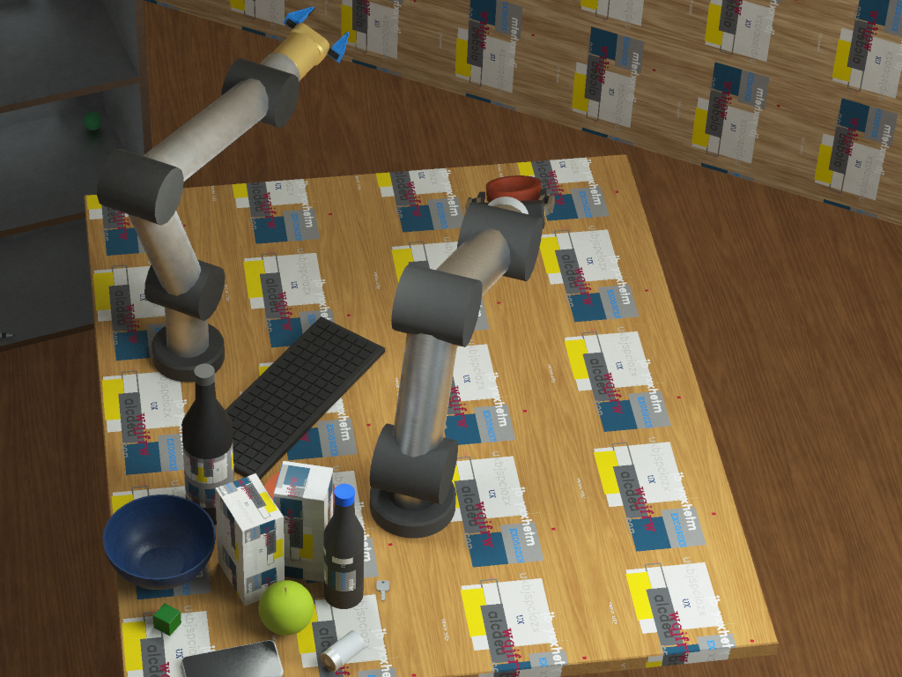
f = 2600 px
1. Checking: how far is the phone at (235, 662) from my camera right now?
~3.83 m
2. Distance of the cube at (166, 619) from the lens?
~3.85 m
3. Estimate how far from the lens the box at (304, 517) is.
~3.85 m
